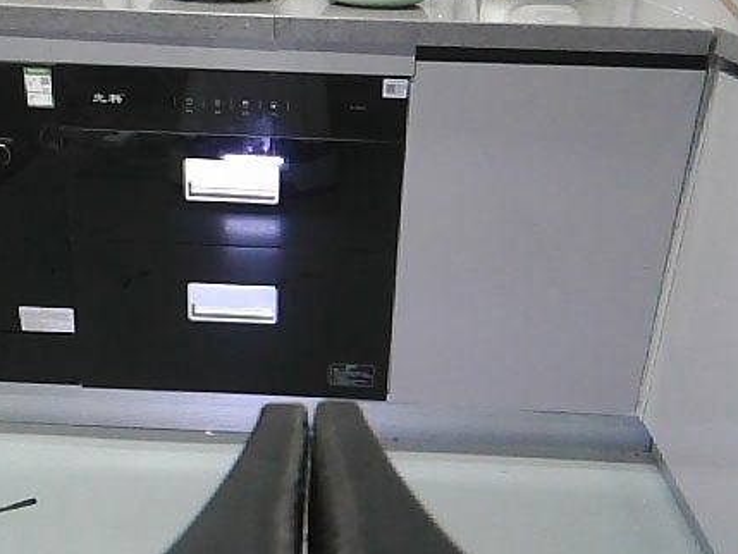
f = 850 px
does the camera sit more than 2 ft from pixel <339, 107>
True or false?
True
How far from the camera would you say pixel <649, 42> is? Answer in feet.
Roughly 4.5 ft
Pixel <735, 289> or pixel <436, 231>, farther from camera?
Pixel <436, 231>
How distant is pixel <633, 546> from pixel <339, 107>? Answer in feet.
Roughly 2.9 ft
Let me know the depth of pixel <611, 229>. Answer in feet.
Roughly 4.9 ft
does pixel <573, 178> exceed 3 ft in distance from the camera
True or false?
True
Let me know the depth of pixel <633, 546>. Answer in feet.
Roughly 4.8 ft
